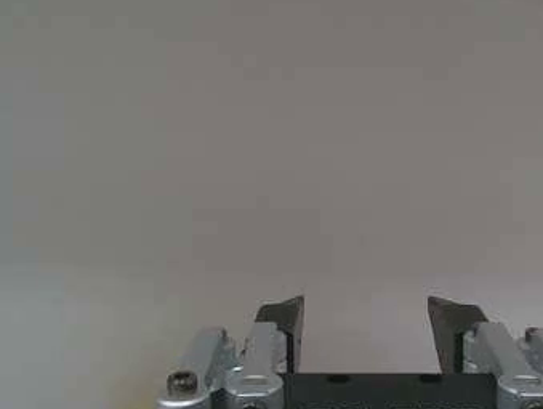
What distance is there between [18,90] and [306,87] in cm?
17.6

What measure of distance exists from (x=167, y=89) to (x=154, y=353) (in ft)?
0.563

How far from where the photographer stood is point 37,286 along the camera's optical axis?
0.371 metres

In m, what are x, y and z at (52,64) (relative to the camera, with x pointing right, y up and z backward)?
(-0.131, 0.086, -0.348)

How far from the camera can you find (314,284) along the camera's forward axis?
1.263 ft

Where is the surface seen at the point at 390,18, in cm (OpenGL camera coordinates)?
(8.1, 12.7, -36.1)

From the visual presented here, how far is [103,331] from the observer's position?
1.243 feet

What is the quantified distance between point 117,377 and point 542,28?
378mm

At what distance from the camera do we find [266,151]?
36.9cm

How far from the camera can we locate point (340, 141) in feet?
1.218

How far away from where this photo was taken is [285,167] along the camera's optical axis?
1.219 feet

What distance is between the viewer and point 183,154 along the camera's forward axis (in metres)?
0.364

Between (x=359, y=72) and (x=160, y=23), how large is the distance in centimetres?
13.2

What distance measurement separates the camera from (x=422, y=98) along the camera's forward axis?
1.219 feet

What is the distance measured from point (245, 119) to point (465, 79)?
0.157 metres

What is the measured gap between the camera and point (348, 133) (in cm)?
37.1

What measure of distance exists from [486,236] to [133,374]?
25.8 centimetres

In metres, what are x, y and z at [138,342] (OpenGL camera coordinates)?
(-0.084, -0.088, -0.382)
